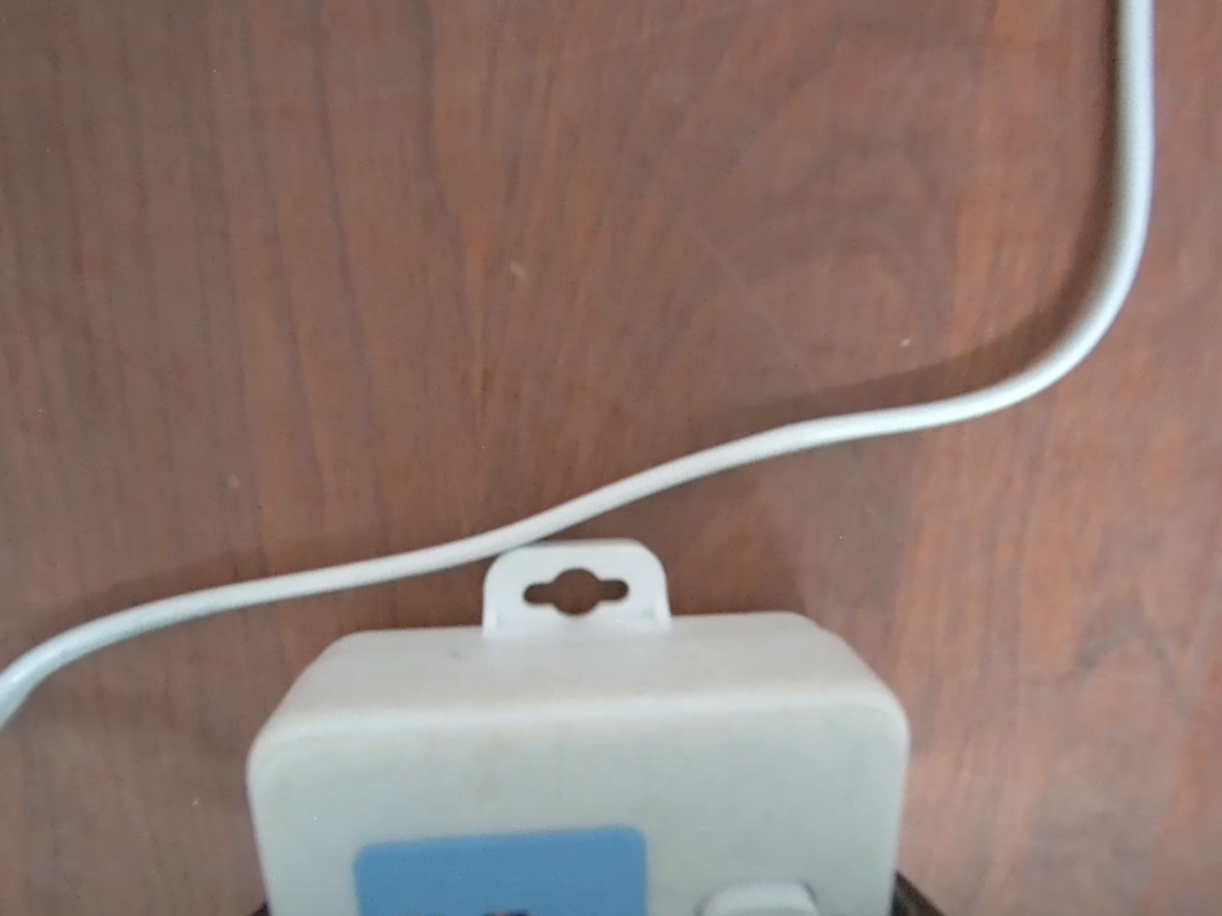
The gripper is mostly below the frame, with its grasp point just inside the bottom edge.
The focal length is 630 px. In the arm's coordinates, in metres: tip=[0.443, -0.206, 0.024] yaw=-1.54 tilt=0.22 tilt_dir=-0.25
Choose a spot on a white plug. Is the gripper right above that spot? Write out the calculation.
White plug: at (574, 818)
Spot straight below the gripper: (600, 886)
Error right in the picture: about -0.004 m
Error up in the picture: about 0.030 m
Picture right, in the arm's axes = (cos(yaw), sin(yaw)) = (cos(-1.54), sin(-1.54)) = (0.031, -1.000)
Picture up, in the arm's axes = (-sin(yaw), cos(yaw)) = (1.000, 0.031)
Move = error right * picture right + error up * picture up = -0.004 * (0.031, -1.000) + 0.030 * (1.000, 0.031) = (0.030, 0.005) m
Target = tip + move = (0.443, -0.206) + (0.030, 0.005) = (0.473, -0.201) m
Length of the move = sqrt(0.030^2 + 0.005^2) = 0.030 m
Lined up (within 0.02 m)? 0.030 >= 0.02, so no
